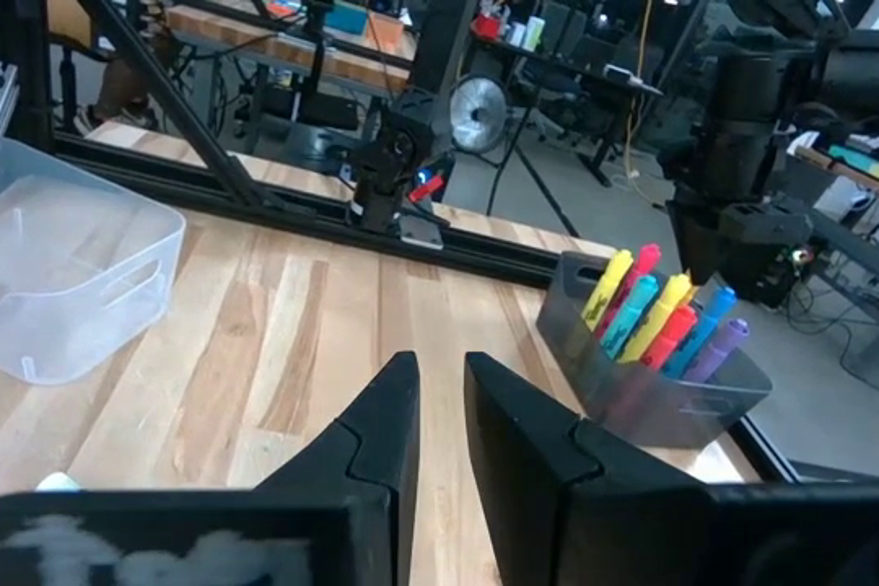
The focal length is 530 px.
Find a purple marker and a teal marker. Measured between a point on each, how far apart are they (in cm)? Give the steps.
Purple marker: at (733, 334), depth ≈ 42.8 cm
Teal marker: at (645, 287), depth ≈ 44.3 cm
Difference in the image plane ≈ 7.6 cm
Depth difference = 44.3 - 42.8 = 1.5 cm
Straight-line distance = √(difference in the image plane² + depth difference²) = √(7.6² + 1.5²) = 7.7 cm
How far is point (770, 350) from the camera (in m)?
2.63
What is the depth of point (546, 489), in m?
0.07
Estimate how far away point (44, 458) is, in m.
0.30
